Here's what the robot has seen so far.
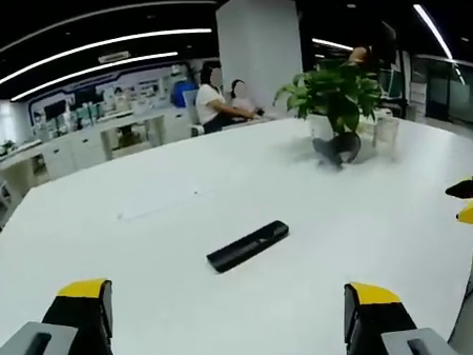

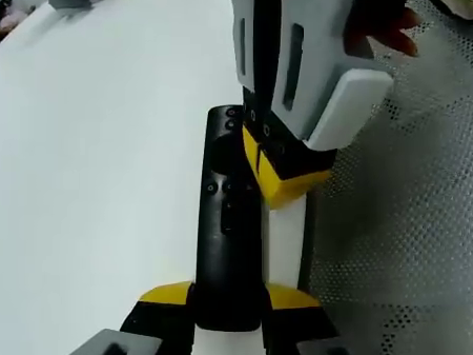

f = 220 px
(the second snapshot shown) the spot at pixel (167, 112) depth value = 17.6 centimetres.
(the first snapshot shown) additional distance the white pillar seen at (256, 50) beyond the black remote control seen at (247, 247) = 222.6 centimetres.
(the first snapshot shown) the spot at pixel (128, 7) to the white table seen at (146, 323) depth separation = 198.7 centimetres.
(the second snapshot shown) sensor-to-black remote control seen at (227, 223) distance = 12.6 centimetres.
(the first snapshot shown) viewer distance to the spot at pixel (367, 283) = 24.8 centimetres.
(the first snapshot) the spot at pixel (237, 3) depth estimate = 238.1 centimetres.
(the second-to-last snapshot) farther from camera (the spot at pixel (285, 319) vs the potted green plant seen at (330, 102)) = The potted green plant seen at (330, 102).
